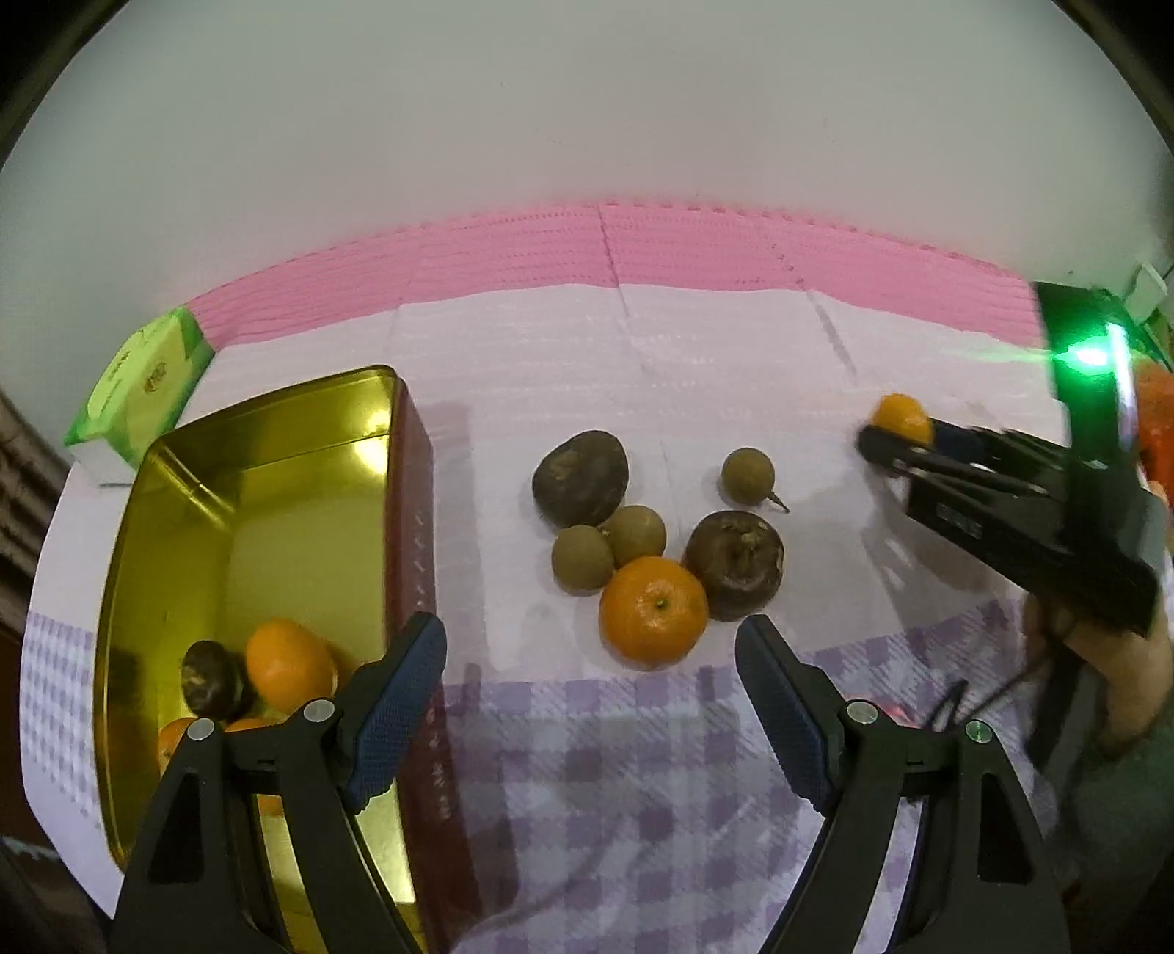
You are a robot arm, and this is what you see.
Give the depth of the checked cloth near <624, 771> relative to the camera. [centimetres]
approximately 14.4 cm
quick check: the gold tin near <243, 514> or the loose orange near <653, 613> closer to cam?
the loose orange
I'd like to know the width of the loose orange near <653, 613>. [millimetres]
approximately 38 mm
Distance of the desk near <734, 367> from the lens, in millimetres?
approximately 249 mm
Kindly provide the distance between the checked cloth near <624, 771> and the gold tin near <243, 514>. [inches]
approximately 9.2 in
